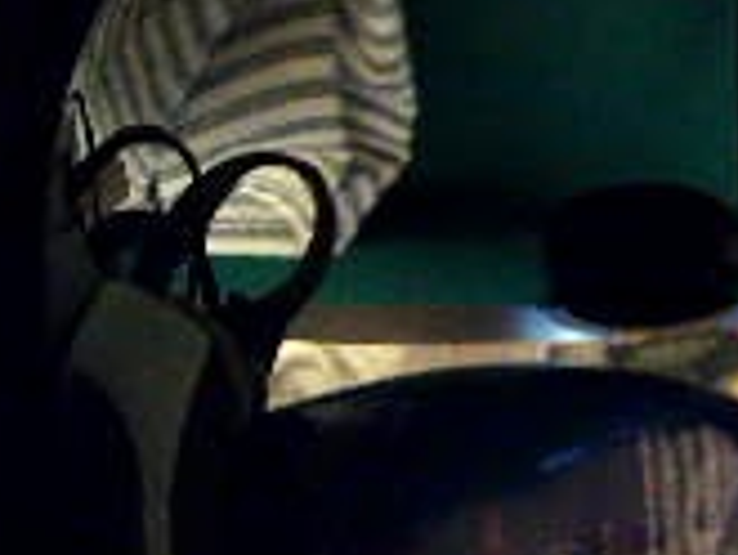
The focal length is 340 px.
### Find the distance between the point at (x=704, y=109) and the camera. (Unit: mm)
66 millimeters

### Give an estimate of the distance between the point at (x=606, y=73) and the point at (x=682, y=24). (Unit: mm)
31 millimeters

### What's the 3D distance the point at (x=628, y=55) to the point at (x=641, y=46)? (Unit: mm)
5 millimeters

### What depth would a depth sensor at the camera report for the point at (x=597, y=2)? (Unit: mm)
64 millimeters

### Quick one: depth of the point at (x=628, y=55)? (Unit: mm)
71 millimeters

